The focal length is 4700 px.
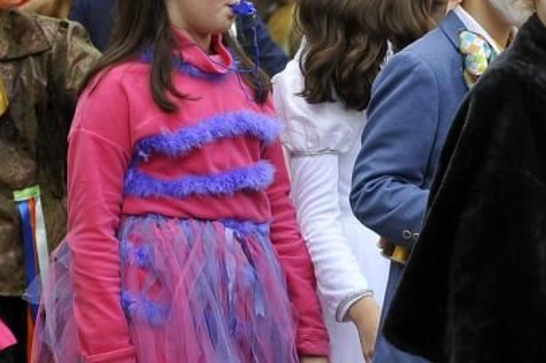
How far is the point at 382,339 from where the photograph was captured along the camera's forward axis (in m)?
10.1

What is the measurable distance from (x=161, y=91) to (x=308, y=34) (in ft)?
2.44

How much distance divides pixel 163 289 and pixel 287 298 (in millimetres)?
445

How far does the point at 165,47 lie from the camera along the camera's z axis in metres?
11.6

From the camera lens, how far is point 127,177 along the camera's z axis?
1147cm

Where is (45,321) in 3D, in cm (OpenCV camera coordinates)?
(-57, 35, 1181)

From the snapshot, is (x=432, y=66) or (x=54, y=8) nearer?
(x=432, y=66)

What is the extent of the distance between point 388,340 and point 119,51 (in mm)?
2276

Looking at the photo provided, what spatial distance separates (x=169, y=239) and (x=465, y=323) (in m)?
2.20

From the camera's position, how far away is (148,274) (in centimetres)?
1135

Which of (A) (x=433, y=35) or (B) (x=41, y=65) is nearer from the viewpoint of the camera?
(A) (x=433, y=35)

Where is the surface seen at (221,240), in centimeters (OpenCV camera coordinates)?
(-13, 14, 1148)

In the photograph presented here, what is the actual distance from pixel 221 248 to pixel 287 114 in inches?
27.2

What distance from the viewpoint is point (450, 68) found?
10.7m

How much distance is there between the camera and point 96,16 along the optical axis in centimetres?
1526

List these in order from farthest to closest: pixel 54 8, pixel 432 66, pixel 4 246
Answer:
pixel 54 8 → pixel 4 246 → pixel 432 66

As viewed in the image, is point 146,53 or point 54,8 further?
point 54,8

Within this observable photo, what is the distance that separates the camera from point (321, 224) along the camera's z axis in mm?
11869

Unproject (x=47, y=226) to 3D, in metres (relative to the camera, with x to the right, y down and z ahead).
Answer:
(-0.61, 0.12, 12.80)

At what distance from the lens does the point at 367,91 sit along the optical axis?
1184 centimetres

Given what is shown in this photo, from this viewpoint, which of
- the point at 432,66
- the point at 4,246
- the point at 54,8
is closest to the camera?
the point at 432,66

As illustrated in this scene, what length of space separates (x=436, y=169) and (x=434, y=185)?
493 mm

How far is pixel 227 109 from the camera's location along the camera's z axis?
1162 centimetres
